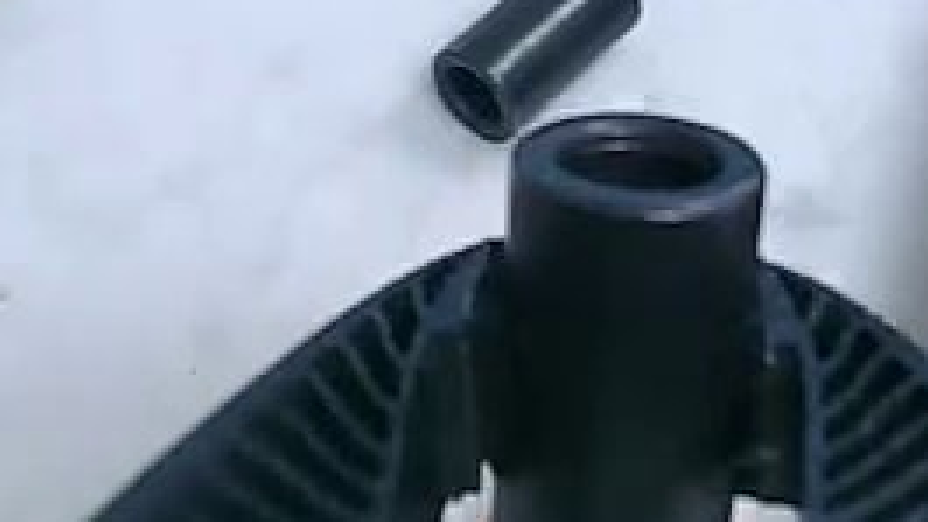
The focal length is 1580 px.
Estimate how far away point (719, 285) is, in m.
0.120
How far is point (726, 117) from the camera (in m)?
0.260
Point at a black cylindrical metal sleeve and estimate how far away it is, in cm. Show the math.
Pixel: (562, 19)
Edge pixels: (502, 1), (572, 78)
Size in the image = sqrt((572 - 502)^2 + (78 - 1)^2) = 104 px
True size ≈ 1.7 cm
Depth = focal length * true size / size in the image = 1580 * 1.7 / 104 = 25.8 cm
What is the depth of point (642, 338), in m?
0.118
